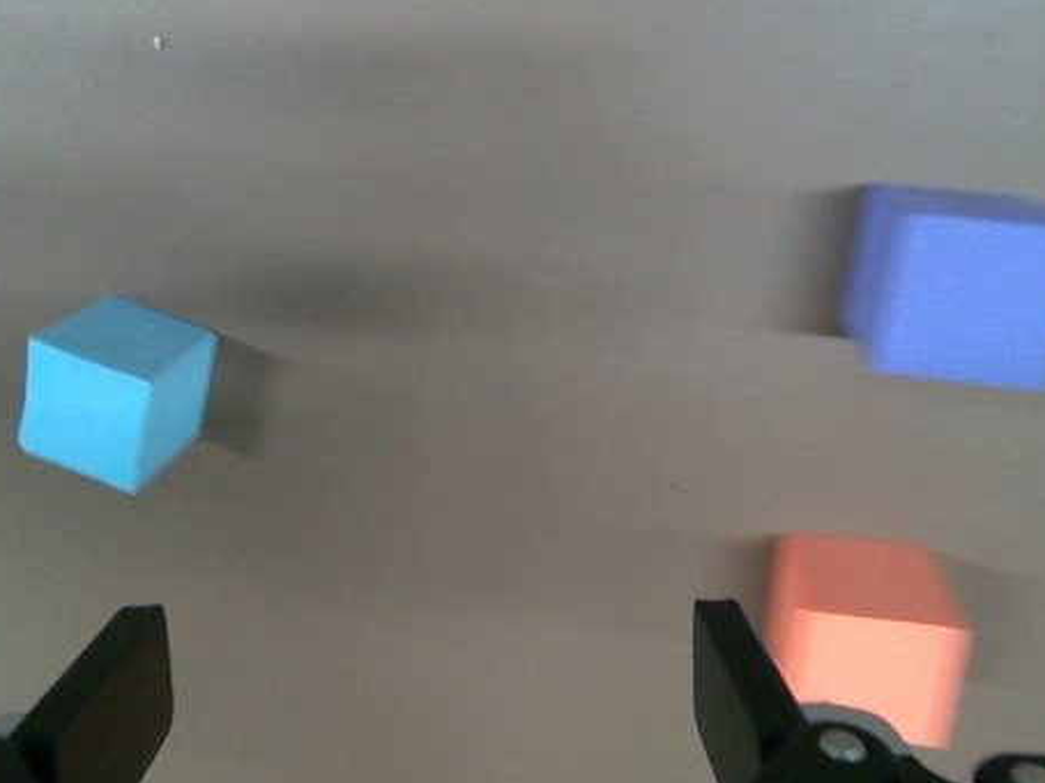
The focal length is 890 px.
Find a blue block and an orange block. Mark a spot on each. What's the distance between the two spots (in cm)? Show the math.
Blue block: pixel (120, 371), depth ≈ 39.2 cm
Orange block: pixel (866, 625), depth ≈ 36.0 cm
Difference in the image plane ≈ 33.2 cm
Depth difference = 39.2 − 36.0 = 3.2 cm
Straight-line distance = √(difference in the image plane² + depth difference²) = √(33.2² + 3.2²) = 33.4 cm
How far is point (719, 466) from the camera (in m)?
0.414
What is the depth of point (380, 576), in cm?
47.0
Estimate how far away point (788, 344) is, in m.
0.390
